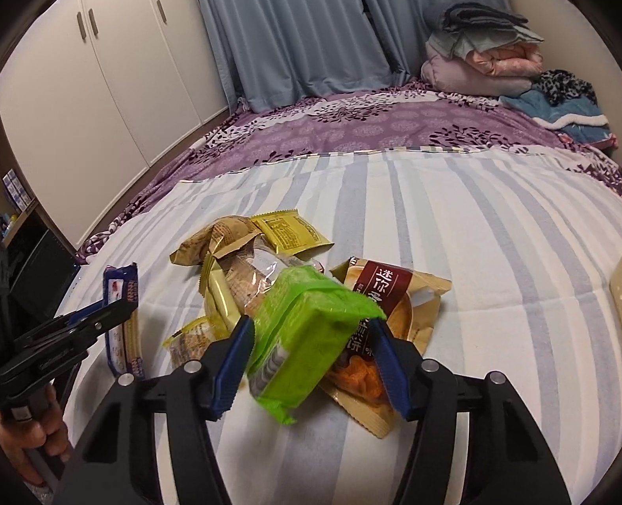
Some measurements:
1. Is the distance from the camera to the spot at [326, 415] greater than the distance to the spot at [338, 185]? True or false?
false
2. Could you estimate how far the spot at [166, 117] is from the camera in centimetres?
81.2cm
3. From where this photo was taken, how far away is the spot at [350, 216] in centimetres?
25.7cm
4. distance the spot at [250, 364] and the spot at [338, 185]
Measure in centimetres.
26.2cm
